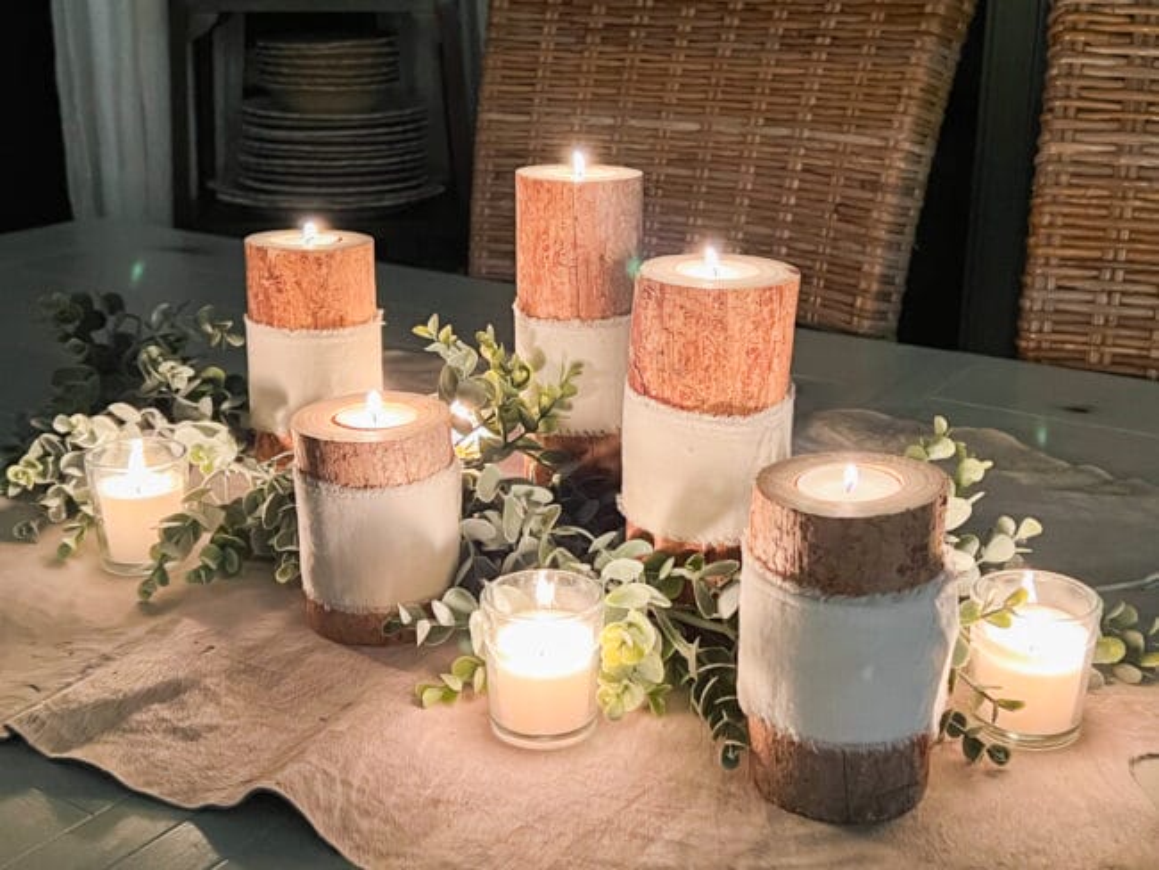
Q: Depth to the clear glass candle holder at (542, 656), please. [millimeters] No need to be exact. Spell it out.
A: One thousand twelve millimetres.
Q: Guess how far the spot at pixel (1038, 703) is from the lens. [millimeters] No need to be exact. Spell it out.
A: One thousand nineteen millimetres.
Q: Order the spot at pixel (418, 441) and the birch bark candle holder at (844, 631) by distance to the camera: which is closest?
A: The birch bark candle holder at (844, 631).
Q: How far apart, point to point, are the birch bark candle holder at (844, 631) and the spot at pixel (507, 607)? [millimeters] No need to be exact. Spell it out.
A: One hundred seventy millimetres.
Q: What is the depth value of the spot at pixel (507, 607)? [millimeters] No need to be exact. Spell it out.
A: One thousand twenty-eight millimetres.
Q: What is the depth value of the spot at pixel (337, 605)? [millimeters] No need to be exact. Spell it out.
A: One thousand one hundred eleven millimetres.
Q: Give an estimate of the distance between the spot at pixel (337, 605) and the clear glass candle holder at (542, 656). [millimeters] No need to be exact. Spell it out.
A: One hundred forty-four millimetres.
